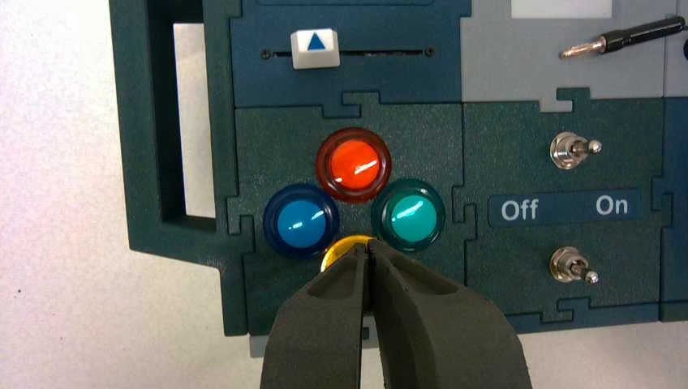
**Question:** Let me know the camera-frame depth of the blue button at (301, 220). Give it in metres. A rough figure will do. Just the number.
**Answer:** 0.15

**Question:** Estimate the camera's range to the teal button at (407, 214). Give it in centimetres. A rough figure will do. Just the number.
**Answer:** 15

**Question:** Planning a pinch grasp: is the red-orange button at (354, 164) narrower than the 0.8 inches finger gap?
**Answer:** No

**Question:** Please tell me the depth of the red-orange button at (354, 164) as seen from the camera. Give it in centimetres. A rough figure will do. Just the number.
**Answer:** 15

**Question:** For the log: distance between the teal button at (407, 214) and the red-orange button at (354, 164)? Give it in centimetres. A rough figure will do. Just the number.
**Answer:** 3

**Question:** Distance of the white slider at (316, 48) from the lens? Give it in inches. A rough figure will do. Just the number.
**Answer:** 5

